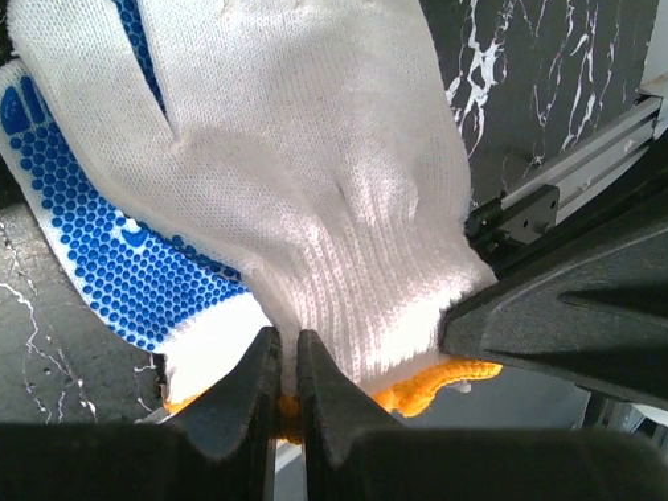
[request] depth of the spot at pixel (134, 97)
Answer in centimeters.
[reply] 15.4 cm or so.
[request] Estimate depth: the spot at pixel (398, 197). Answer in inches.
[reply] Around 6.4 in.
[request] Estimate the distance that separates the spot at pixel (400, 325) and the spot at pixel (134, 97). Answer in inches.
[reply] Around 4.1 in, point to point.
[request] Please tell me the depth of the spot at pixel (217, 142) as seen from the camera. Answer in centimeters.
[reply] Maybe 15.8 cm.
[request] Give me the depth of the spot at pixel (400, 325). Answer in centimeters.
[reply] Looks like 15.1 cm.
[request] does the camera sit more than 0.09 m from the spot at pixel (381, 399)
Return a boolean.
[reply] true
